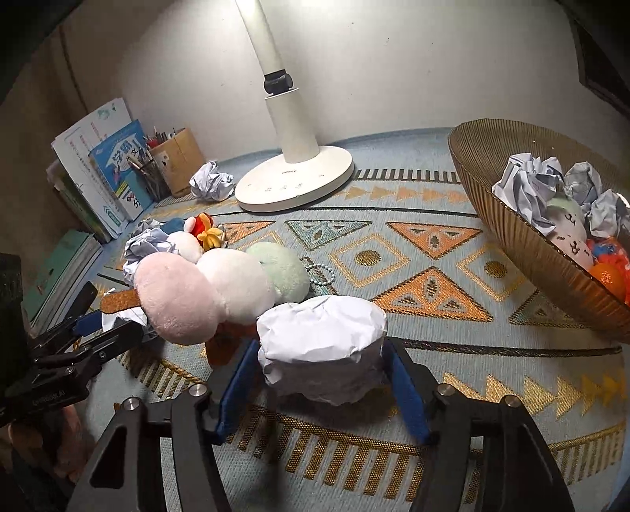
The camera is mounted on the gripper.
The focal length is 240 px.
The patterned mat near (414, 252) is at a depth of 17.3 cm.
As far as I can tell, the orange ball near (223, 347) is 12.3 cm from the camera.
Of the ribbed wicker bowl near (512, 232) and point (376, 128), the more remote from the camera is point (376, 128).
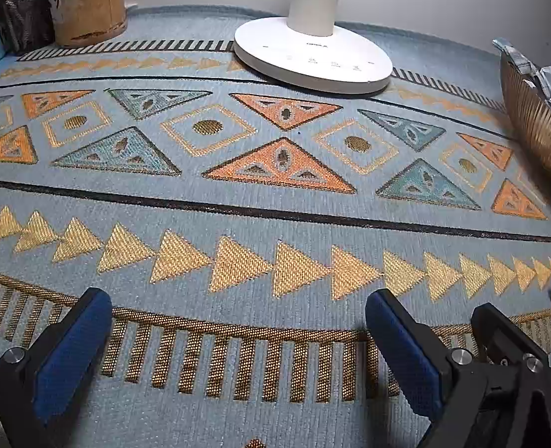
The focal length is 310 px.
Point (44, 130) is at a depth of 16.8 cm.
As far as I can tell, the patterned blue mat near (240, 219) is 14.9 cm from the camera.
Of point (337, 236) and point (24, 388), the more remote from the camera is point (337, 236).
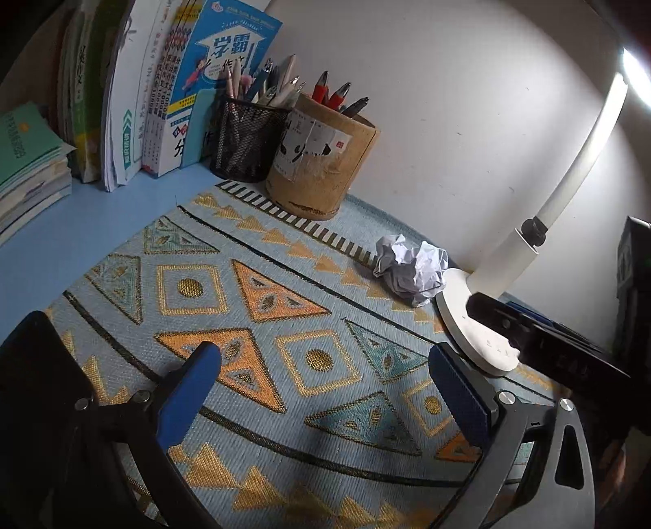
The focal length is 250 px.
The patterned mat near (261, 293) is at a depth of 17.7 cm.
As far as I can tell, point (234, 440) is 10.1 cm from the camera.
Of point (433, 287) and point (464, 264), the more remote from the camera is point (464, 264).
